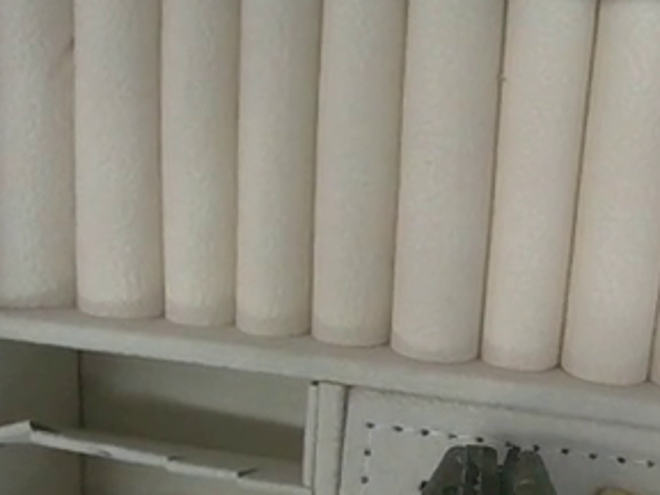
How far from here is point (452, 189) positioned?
154 millimetres

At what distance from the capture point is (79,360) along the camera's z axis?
0.679ft

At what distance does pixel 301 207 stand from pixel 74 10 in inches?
1.80

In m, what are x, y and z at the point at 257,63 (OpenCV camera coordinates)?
(-0.010, -0.028, 0.161)

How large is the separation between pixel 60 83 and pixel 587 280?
0.088 m

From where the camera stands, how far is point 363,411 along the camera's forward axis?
6.17 inches

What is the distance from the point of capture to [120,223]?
171mm

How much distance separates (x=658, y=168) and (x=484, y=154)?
0.087ft

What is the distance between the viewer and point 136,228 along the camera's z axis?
6.73 inches

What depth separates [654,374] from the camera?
14.9cm

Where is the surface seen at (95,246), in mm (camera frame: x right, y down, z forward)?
(-37, 0, 173)

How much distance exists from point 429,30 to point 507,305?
43mm

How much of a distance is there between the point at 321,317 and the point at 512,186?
3.8 cm

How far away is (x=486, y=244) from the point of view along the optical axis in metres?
0.155

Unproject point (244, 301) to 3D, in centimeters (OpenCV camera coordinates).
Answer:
(-1.3, 0.9, 16.9)

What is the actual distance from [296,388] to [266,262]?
4.0 cm

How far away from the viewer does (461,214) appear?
15.4 centimetres

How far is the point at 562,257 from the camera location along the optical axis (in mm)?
152
